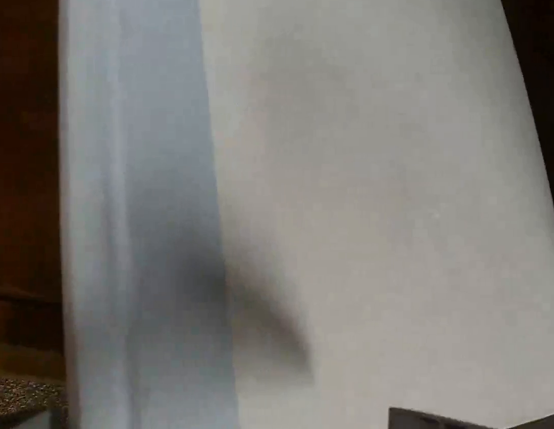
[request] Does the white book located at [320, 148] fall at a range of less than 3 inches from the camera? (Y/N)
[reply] N
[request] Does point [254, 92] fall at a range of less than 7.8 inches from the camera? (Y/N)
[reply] Y
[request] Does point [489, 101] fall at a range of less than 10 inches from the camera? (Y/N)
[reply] Y
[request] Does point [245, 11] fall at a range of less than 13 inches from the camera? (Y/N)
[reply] Y
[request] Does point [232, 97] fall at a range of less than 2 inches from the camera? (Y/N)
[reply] N
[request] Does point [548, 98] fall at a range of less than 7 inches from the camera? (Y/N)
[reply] N
